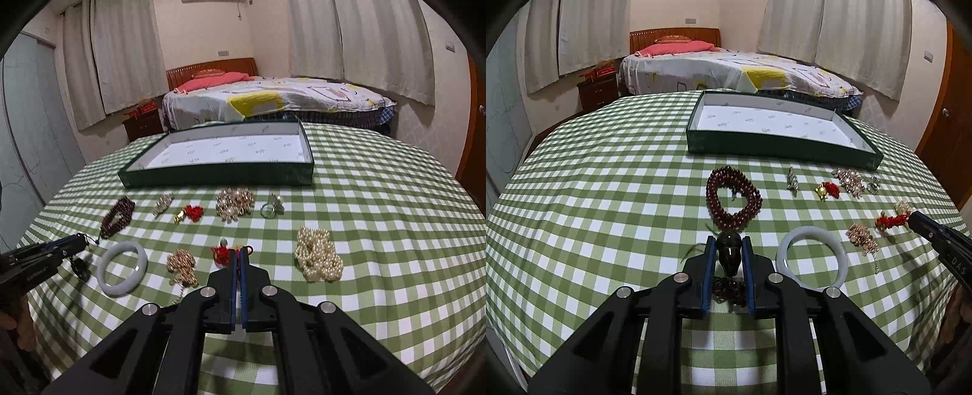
Please tell me the depth of point 337,115 as seen from the camera.
A: 81.7 cm
B: 120.4 cm
Answer:
A
Depth estimate for point 193,227, please.
A: 31.0 cm
B: 20.5 cm
C: 13.6 cm
Answer:
B
What's the range from the camera to point 147,202?
A: 26.0 cm
B: 12.1 cm
C: 55.8 cm
Answer:
A
I want the one farther from the camera, point 307,171 or point 194,59.
A: point 194,59
B: point 307,171
Answer:
A
